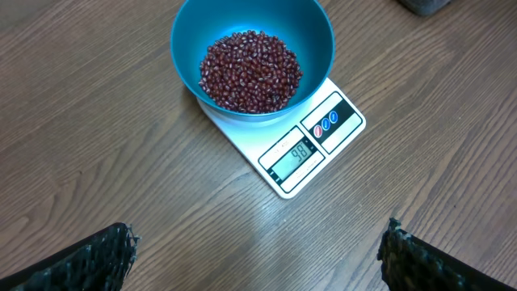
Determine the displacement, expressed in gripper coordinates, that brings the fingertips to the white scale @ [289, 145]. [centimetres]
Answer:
Right: 3.7 centimetres, then down: 6.9 centimetres, then forward: 22.2 centimetres.
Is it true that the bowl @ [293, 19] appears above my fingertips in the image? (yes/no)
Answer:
Yes.
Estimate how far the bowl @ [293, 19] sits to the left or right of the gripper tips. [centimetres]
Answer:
Right: 4.1 centimetres.
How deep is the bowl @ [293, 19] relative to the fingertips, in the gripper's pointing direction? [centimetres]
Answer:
Approx. 27.9 centimetres.
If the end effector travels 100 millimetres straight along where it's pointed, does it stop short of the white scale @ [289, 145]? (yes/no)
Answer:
Yes.
